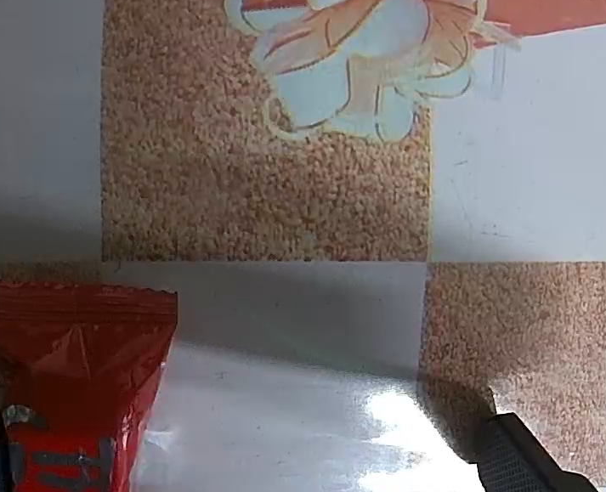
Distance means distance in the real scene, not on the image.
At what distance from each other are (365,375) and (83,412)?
60 millimetres

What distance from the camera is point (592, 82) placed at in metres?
0.110

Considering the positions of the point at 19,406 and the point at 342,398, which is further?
the point at 342,398

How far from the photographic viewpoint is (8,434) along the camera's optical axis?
0.288 feet

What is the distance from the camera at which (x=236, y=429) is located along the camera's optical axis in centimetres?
11.1

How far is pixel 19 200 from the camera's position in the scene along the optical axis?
102 mm

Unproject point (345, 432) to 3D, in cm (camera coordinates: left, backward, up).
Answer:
(-1.0, -11.4, -4.2)

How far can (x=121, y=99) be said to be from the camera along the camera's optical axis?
10.1 cm

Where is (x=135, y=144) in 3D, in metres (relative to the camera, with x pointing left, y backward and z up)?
(0.034, -0.103, 0.021)

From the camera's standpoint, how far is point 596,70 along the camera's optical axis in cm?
10.9

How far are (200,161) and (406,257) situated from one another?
0.157 ft

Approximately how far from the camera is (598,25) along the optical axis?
4.31 inches

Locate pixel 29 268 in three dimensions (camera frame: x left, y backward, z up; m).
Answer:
(0.060, -0.104, -0.005)

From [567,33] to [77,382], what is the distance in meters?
0.135

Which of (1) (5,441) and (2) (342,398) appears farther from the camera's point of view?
(2) (342,398)

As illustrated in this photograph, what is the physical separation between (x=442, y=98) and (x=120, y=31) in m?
0.070

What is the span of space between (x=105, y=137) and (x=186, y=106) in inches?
0.71

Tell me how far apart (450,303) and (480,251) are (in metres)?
0.013

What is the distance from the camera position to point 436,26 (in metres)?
0.108

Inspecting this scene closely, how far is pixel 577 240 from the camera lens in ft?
0.376
